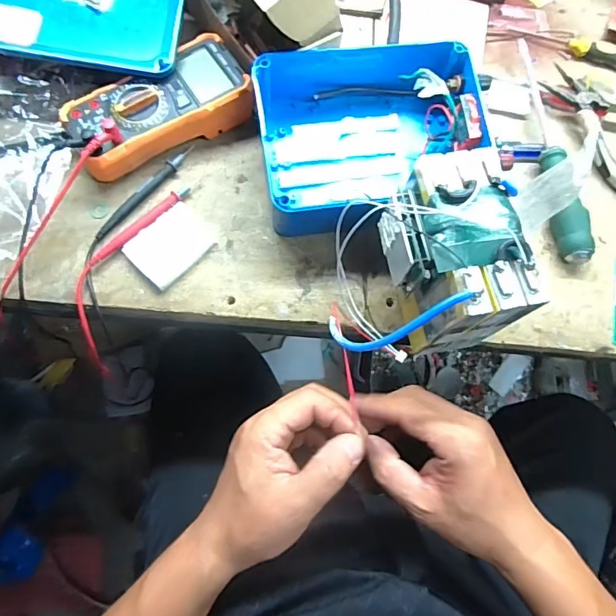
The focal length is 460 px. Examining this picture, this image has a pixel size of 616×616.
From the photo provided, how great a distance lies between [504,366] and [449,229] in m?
0.90

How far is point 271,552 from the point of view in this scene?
31.5 cm

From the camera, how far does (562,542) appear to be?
1.105ft

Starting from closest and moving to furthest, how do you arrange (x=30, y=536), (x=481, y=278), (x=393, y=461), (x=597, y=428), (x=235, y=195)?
(x=481, y=278) < (x=393, y=461) < (x=235, y=195) < (x=597, y=428) < (x=30, y=536)

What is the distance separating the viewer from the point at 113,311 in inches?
16.14

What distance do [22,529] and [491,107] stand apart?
1.09 meters

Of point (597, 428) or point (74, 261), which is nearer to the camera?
point (74, 261)

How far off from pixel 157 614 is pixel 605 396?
1064mm

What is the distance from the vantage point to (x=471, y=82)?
41.3cm

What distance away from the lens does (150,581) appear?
31.6cm

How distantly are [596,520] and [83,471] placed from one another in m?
1.00

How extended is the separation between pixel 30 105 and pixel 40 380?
85.5 centimetres

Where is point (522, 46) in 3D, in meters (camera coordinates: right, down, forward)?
(0.237, -0.289, 0.495)

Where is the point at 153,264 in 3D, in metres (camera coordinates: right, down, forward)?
(-0.139, -0.040, 0.411)

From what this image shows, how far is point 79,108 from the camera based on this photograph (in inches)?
16.44

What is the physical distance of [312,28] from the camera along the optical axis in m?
0.39

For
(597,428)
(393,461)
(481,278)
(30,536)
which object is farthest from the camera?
(30,536)

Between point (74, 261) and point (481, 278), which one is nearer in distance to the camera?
point (481, 278)

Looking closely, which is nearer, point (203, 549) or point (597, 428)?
point (203, 549)

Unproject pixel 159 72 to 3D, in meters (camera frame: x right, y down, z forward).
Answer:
(-0.139, -0.220, 0.417)

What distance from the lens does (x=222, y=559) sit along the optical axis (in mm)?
311

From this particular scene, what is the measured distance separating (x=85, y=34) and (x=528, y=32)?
18.96 inches

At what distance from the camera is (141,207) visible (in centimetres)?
43.2
